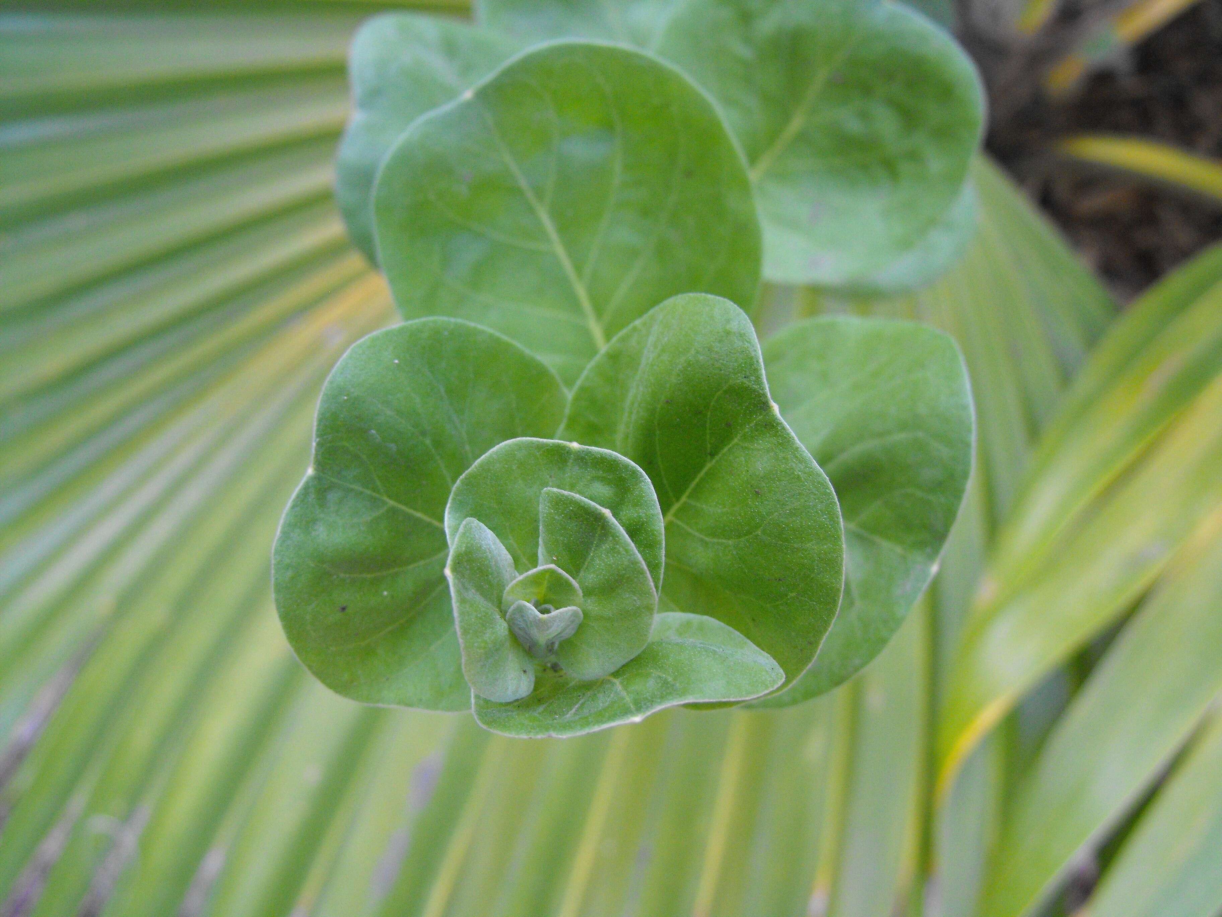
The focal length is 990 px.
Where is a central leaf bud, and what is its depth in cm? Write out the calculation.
Position in the image: (561, 571)
Edge pixels: (524, 696), (573, 444)
Size in pixels = √((573 − 524)² + (696 − 444)²) = 257 px
Physical size ≈ 4.2 cm
Depth = focal length × physical size / size in pixels = 990 × 4.2 / 257 = 16.2 cm
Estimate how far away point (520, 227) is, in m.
0.207
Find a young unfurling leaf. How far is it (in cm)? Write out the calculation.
Position in the image: (643, 682)
Edge pixels: (482, 724), (765, 653)
Size in pixels = √((765 − 482)² + (724 − 653)²) = 292 px
Physical size ≈ 4.6 cm
Depth = focal length × physical size / size in pixels = 990 × 4.6 / 292 = 15.6 cm
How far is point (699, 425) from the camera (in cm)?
16.7
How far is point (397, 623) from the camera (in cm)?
18.2
